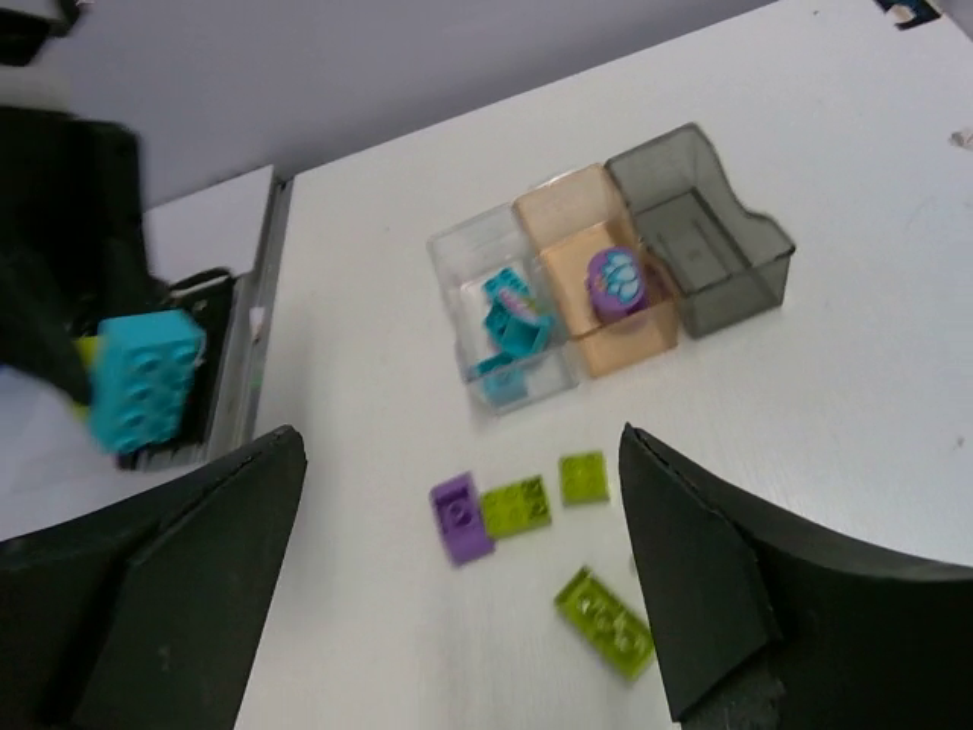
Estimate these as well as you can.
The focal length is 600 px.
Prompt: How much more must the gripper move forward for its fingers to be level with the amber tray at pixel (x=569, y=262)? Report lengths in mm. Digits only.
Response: 336

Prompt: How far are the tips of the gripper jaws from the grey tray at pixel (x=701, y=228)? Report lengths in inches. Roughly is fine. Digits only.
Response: 17

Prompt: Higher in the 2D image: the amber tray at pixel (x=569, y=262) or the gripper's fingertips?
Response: the amber tray at pixel (x=569, y=262)

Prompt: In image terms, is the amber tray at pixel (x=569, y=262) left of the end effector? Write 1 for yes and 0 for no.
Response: 0

